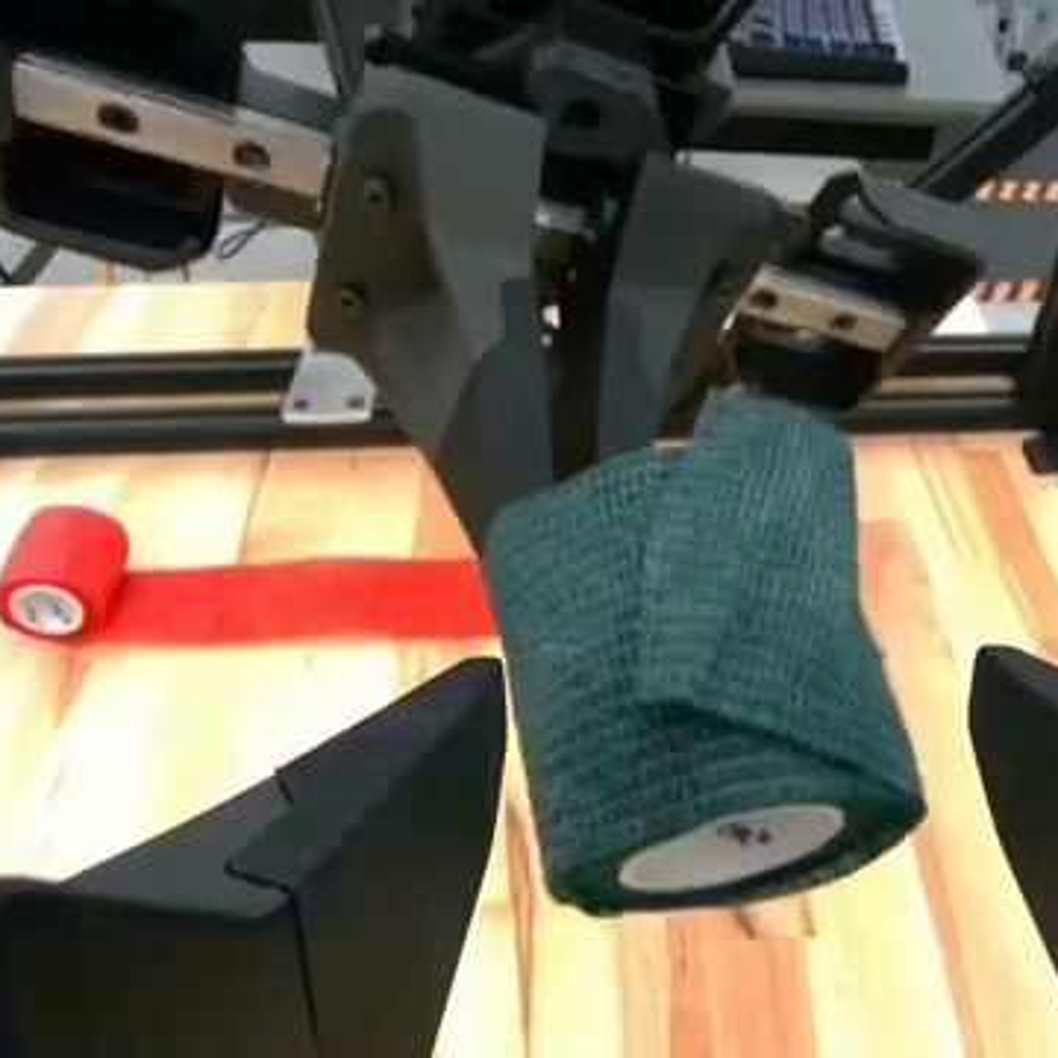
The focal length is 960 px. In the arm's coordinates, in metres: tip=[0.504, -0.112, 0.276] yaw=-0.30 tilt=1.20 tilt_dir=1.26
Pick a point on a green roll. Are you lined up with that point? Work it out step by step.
Green roll: pixel (706, 677)
Spot straight below the gripper: (740, 714)
Error right in the image ≈ -0.004 m
Error up in the image ≈ 0.004 m
Image right, in the arm's axes = (cos(yaw), sin(yaw)) = (cos(-0.30), sin(-0.30)) = (0.955, -0.296)
Image up, in the arm's axes = (-sin(yaw), cos(yaw)) = (0.296, 0.955)
Move = error right * image right + error up * image up = -0.004 * (0.955, -0.296) + 0.004 * (0.296, 0.955) = (-0.003, 0.005) m
New position = tip + move = (0.504, -0.112) + (-0.003, 0.005) = (0.501, -0.107) m
Distance to move = sqrt((-0.003)^2 + 0.005^2) = 0.006 m
Lined up (within 0.02 m)? 0.006 < 0.02, so yes
